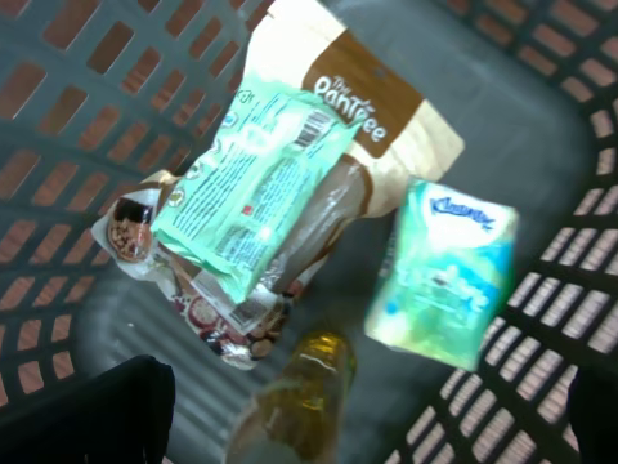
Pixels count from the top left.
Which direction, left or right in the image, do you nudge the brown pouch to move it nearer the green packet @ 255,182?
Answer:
left
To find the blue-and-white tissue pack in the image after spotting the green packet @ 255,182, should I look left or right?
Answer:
right
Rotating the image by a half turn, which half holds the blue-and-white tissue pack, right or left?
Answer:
left
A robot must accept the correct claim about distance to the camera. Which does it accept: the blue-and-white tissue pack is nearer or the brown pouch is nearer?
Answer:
the blue-and-white tissue pack is nearer
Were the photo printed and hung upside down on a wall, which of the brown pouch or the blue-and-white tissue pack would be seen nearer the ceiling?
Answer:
the blue-and-white tissue pack
